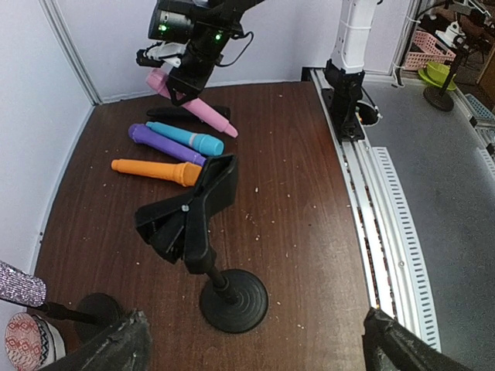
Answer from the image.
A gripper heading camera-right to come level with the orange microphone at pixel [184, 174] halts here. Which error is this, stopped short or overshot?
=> overshot
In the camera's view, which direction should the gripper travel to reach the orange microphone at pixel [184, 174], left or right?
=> left
